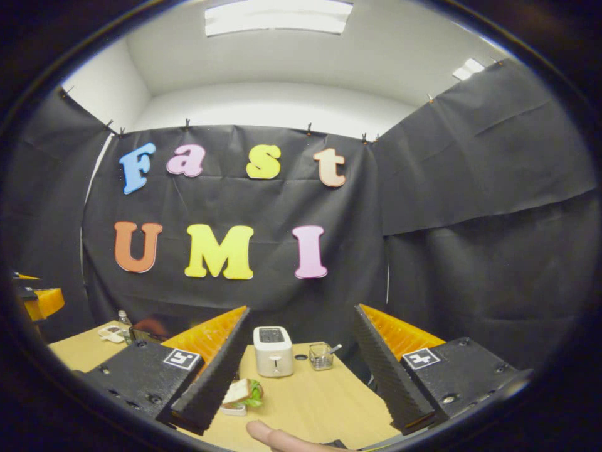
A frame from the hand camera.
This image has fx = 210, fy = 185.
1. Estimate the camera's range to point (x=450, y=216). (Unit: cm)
68.3 centimetres
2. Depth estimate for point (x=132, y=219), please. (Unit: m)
0.844 metres
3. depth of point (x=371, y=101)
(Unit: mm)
1563 millimetres
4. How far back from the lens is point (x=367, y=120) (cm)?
145.0 centimetres
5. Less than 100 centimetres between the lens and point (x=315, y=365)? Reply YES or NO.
YES
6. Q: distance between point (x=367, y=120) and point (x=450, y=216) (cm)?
124.2 centimetres
